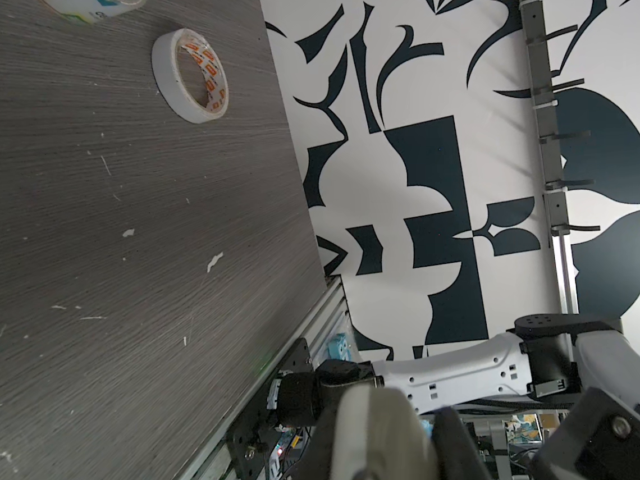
depth of the point at (133, 282)
Answer in a sentence.
Answer:
The camera is 370 mm from the point at (133, 282).
How far apart are the point at (397, 471) and the point at (174, 297) in real space, point to point? Tell me briefly.
Answer:
Straight line: 372 mm.
Which one is farther, camera-wise: the point at (397, 471) or the point at (630, 100)? Tell me briefly.
Answer:
The point at (630, 100).
